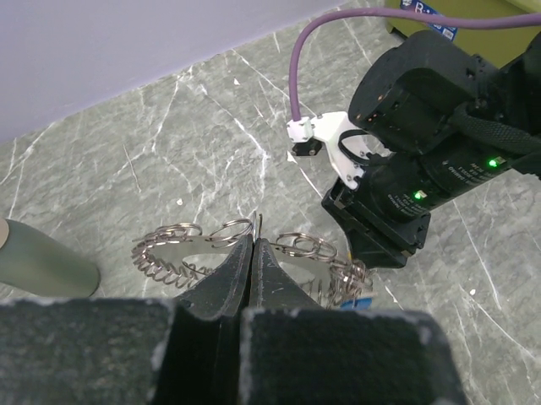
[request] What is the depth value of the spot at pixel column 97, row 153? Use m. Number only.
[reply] 0.538
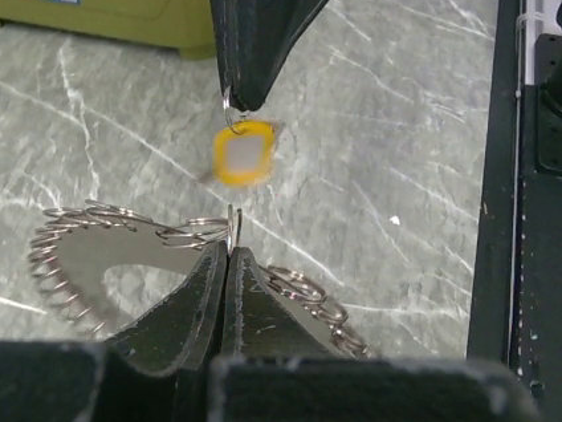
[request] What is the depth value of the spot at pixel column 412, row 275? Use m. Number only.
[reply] 0.447
